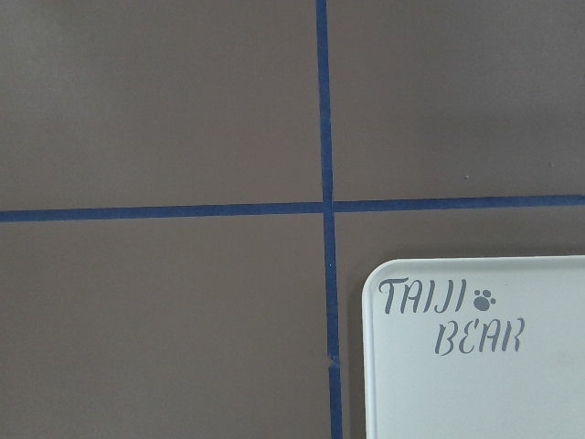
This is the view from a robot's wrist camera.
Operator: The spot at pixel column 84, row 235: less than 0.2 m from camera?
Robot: no
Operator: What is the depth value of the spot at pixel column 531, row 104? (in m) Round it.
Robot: 0.40 m
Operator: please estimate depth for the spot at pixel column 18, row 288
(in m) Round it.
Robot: 0.38 m
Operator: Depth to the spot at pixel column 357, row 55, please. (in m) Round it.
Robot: 0.40 m
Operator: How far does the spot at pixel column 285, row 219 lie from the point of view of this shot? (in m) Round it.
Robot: 0.38 m
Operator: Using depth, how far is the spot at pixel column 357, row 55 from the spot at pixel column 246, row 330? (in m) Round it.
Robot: 0.27 m
